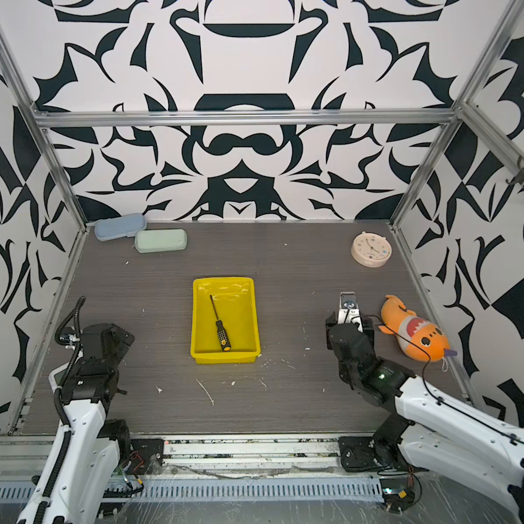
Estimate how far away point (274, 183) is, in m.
1.159
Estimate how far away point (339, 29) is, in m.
0.797
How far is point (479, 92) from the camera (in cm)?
88.4
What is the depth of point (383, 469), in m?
0.727
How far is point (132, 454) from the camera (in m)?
0.751
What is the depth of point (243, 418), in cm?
81.1
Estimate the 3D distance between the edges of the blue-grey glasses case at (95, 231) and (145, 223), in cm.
17.8
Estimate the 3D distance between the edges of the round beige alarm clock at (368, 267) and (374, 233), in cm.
13.3
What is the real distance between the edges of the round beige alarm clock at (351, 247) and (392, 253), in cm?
13.6
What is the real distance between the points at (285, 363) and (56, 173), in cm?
93.1
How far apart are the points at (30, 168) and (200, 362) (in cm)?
75.5
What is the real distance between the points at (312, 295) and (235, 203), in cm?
43.9
